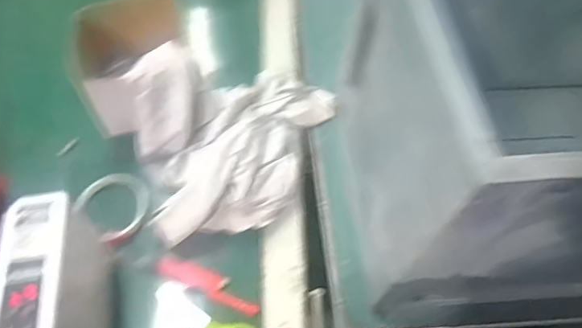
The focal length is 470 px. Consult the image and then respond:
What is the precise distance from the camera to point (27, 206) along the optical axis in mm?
434

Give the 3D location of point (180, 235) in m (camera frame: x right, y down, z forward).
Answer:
(-0.127, 0.081, 0.538)

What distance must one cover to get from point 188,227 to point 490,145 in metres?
0.356

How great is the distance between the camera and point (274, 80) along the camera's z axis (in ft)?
2.222

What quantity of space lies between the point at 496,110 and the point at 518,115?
0.152 ft

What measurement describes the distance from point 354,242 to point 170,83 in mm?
290

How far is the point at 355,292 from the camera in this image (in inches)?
21.38

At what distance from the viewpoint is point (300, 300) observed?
530mm

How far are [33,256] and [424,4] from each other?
1.270 ft

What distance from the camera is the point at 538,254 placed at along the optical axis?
17.44 inches

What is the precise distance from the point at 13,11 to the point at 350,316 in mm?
749

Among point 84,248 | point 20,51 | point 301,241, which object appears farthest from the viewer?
point 20,51

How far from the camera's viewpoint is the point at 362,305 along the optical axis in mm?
537

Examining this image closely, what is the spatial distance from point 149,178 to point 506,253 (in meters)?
0.419

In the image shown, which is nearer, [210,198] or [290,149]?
[210,198]

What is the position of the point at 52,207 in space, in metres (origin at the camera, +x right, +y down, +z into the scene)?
(-0.225, 0.041, 0.438)

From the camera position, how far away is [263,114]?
2.003ft

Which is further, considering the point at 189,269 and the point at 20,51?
the point at 20,51

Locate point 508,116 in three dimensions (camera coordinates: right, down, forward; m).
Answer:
(0.325, -0.073, 0.714)

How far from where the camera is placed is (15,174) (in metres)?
0.565

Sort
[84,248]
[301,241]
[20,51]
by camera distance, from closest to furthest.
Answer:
[84,248] → [301,241] → [20,51]

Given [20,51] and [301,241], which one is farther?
[20,51]

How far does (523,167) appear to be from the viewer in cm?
28.2
